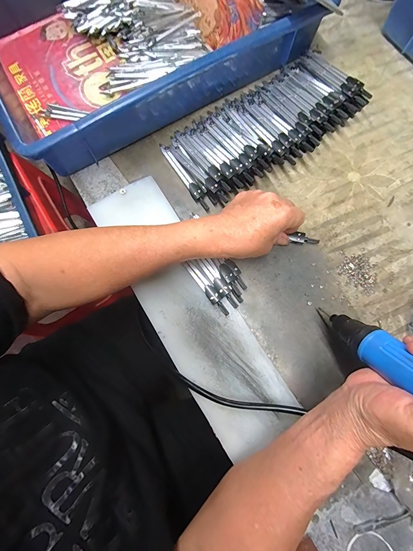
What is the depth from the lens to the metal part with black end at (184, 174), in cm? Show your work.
Edge pixels: (160, 144), (209, 210)
Real size across the line of sight ≈ 10.9 cm
Size in the image = sqrt((209 - 160)^2 + (210 - 144)^2) = 82 px
Focal length ≈ 270 px
Depth = focal length * real size / size in the image = 270 * 10.9 / 82 = 35.9 cm
